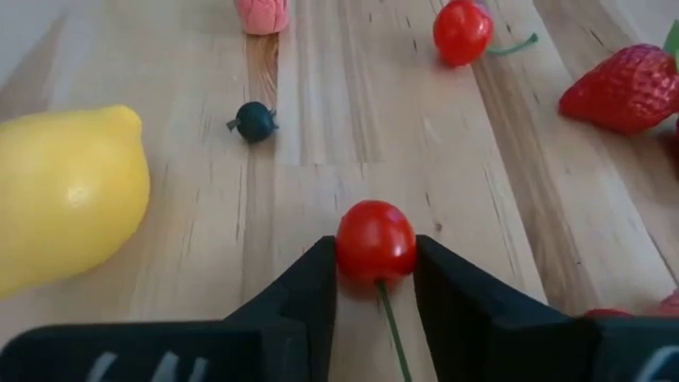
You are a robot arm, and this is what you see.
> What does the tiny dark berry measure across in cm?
1.5
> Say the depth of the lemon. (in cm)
8.7
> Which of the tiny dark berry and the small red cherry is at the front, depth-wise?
small red cherry
